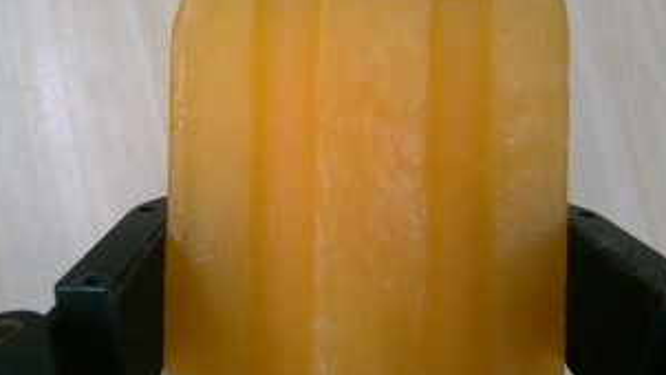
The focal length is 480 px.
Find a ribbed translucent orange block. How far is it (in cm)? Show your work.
Location: (369, 197)
Endpoints: (168, 200), (565, 200)
Span in the image = 565 - 168 = 397 px
True span: about 6.5 cm
Distance from the camera = focal length * true span / span in the image = 480 * 6.5 / 397 = 7.9 cm
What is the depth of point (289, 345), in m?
0.077
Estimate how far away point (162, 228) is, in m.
0.083
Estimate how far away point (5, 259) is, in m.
0.209
